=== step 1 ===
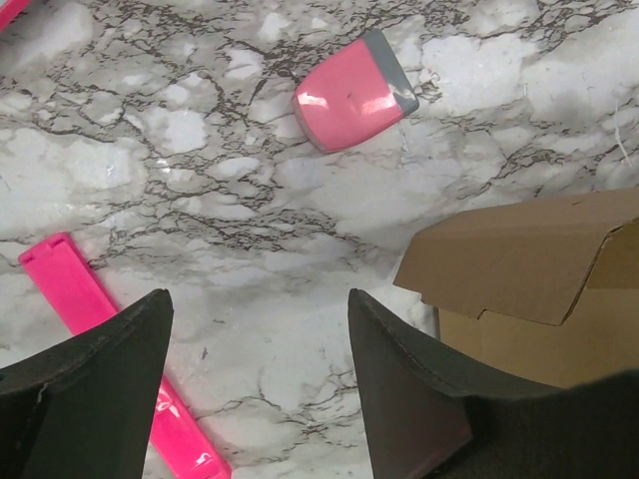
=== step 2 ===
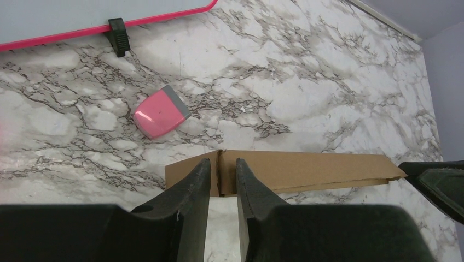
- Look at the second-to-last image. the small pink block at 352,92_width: 2.1 inches
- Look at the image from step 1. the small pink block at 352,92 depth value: 8.0 inches
